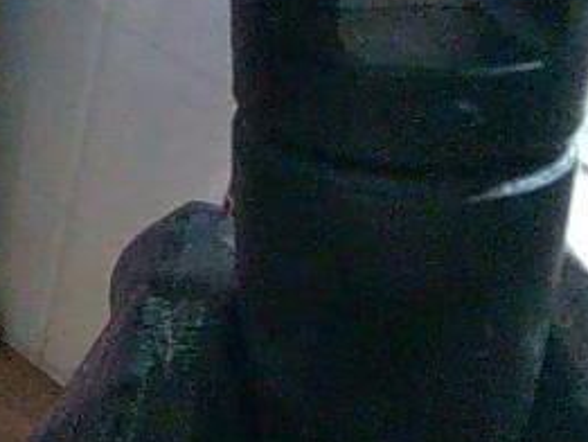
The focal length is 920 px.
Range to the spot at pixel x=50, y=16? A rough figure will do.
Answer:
approximately 36 in
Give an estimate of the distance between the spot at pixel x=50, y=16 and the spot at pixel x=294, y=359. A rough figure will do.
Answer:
approximately 36 in
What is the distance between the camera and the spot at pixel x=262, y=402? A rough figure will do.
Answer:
approximately 3 in
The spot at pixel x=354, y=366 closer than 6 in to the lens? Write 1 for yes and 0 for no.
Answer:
1
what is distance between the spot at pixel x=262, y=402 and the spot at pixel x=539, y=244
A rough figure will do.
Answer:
approximately 1 in
